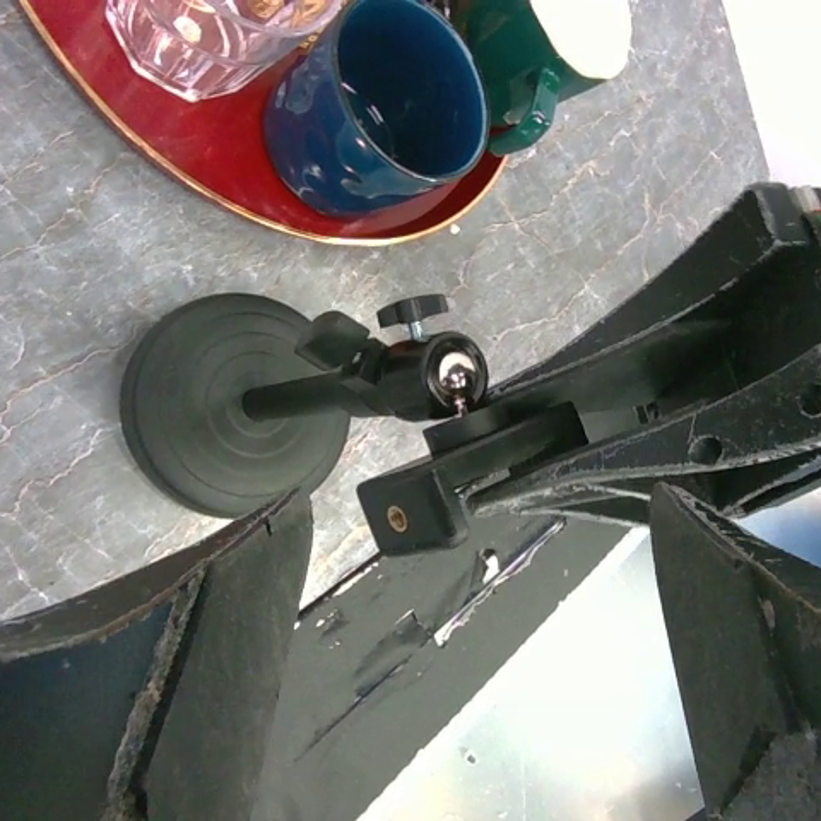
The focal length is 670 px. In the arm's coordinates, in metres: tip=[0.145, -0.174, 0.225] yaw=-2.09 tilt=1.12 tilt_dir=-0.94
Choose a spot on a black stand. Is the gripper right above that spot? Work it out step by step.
Black stand: pixel (216, 460)
Where the gripper would land: (371, 493)
Error right in the picture ≈ 0.008 m (measured parallel to the ground, though from here the point appears left of the landing spot)
Error up in the picture ≈ 0.012 m
Picture right, in the arm's axes = (cos(yaw), sin(yaw)) = (cos(-2.09), sin(-2.09)) = (-0.496, -0.868)
Picture up, in the arm's axes = (-sin(yaw), cos(yaw)) = (0.868, -0.496)
Move = error right × picture right + error up × picture up = 0.008 × (-0.496, -0.868) + 0.012 × (0.868, -0.496) = (0.006, -0.013) m
New position = tip + move = (0.145, -0.174) + (0.006, -0.013) = (0.151, -0.187) m
Distance to move = √(0.006² + (-0.013)²) = 0.014 m
Lined up (within 0.02 m)? 0.014 < 0.02, so yes
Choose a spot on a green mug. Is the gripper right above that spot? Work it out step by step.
Green mug: pixel (543, 52)
Where the gripper would land: (371, 493)
Error right in the picture ≈ 0.135 m
Error up in the picture ≈ 0.219 m
Picture right, in the arm's axes = (cos(yaw), sin(yaw)) = (cos(-2.09), sin(-2.09)) = (-0.496, -0.868)
Picture up, in the arm's axes = (-sin(yaw), cos(yaw)) = (0.868, -0.496)
Move = error right × picture right + error up × picture up = 0.135 × (-0.496, -0.868) + 0.219 × (0.868, -0.496) = (0.123, -0.226) m
New position = tip + move = (0.145, -0.174) + (0.123, -0.226) = (0.268, -0.400) m
Distance to move = √(0.123² + (-0.226)²) = 0.257 m
Lined up (within 0.02 m)? 0.257 ≥ 0.02, so no
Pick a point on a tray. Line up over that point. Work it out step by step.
Tray: pixel (209, 144)
Where the gripper would land: (371, 493)
Error right in the picture ≈ 0.002 m
Error up in the picture ≈ 0.167 m
Picture right, in the arm's axes = (cos(yaw), sin(yaw)) = (cos(-2.09), sin(-2.09)) = (-0.496, -0.868)
Picture up, in the arm's axes = (-sin(yaw), cos(yaw)) = (0.868, -0.496)
Move = error right × picture right + error up × picture up = 0.002 × (-0.496, -0.868) + 0.167 × (0.868, -0.496) = (0.144, -0.085) m
New position = tip + move = (0.145, -0.174) + (0.144, -0.085) = (0.289, -0.259) m
Distance to move = √(0.144² + (-0.085)²) = 0.167 m
Lined up before moving (within 0.02 m)? 0.167 ≥ 0.02, so no
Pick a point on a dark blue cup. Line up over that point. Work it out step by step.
Dark blue cup: pixel (414, 135)
Where the gripper would land: (371, 493)
Error right in the picture ≈ 0.105 m
Error up in the picture ≈ 0.194 m
Picture right, in the arm's axes = (cos(yaw), sin(yaw)) = (cos(-2.09), sin(-2.09)) = (-0.496, -0.868)
Picture up, in the arm's axes = (-sin(yaw), cos(yaw)) = (0.868, -0.496)
Move = error right × picture right + error up × picture up = 0.105 × (-0.496, -0.868) + 0.194 × (0.868, -0.496) = (0.116, -0.187) m
New position = tip + move = (0.145, -0.174) + (0.116, -0.187) = (0.261, -0.361) m
Distance to move = √(0.116² + (-0.187)²) = 0.220 m
Lined up before moving (within 0.02 m)? 0.220 ≥ 0.02, so no
